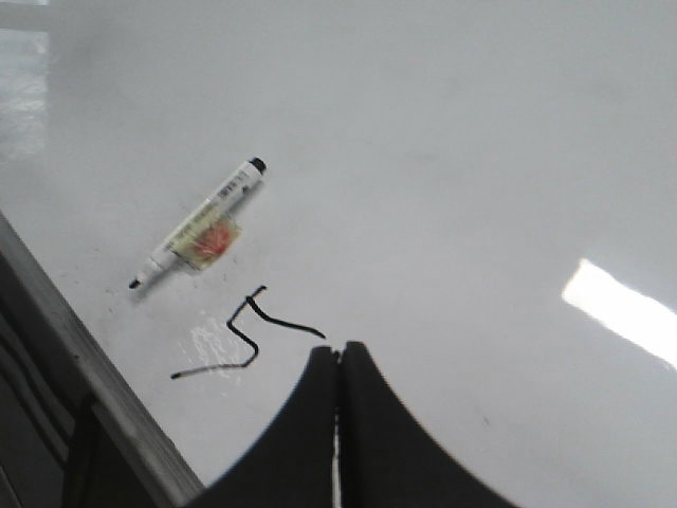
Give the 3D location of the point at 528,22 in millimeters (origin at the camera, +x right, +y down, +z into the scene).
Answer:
(143, -170, 402)

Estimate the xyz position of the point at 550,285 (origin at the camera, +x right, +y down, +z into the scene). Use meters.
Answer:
(0.125, 0.025, 0.313)

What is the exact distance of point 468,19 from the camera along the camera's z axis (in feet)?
1.381

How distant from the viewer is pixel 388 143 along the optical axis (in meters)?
0.391

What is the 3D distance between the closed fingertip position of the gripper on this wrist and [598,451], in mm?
216

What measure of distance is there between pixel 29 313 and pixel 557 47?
45.8cm

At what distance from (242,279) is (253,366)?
65 mm

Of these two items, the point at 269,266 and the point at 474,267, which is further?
the point at 269,266

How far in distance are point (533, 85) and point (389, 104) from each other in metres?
0.105

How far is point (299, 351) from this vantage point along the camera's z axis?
33.9cm

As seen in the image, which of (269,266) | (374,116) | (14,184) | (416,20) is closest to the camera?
(269,266)

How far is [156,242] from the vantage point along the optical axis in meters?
0.413

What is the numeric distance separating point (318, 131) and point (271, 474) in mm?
369

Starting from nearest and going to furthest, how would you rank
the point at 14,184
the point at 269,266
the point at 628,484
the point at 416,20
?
1. the point at 628,484
2. the point at 269,266
3. the point at 416,20
4. the point at 14,184

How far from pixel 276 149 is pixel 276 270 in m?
0.108

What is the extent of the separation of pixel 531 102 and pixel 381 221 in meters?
0.137

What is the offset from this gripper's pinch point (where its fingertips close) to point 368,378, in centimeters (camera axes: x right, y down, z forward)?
(0.4, -0.7, -2.2)

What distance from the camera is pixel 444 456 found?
0.234 ft

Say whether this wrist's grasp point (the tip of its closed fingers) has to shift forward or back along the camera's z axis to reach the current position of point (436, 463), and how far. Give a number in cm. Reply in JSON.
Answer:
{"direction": "back", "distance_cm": 4.8}

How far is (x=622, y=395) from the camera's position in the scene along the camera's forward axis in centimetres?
27.9

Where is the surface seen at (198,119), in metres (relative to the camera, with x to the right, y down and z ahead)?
(-0.128, -0.110, 0.462)

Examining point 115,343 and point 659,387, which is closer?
point 659,387

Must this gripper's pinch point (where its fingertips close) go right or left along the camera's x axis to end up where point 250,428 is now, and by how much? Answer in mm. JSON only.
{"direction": "left", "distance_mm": 59}

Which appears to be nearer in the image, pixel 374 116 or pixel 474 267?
pixel 474 267

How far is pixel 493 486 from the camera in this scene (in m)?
0.275

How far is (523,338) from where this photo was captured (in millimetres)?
304

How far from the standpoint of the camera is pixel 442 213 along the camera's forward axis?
35.3cm
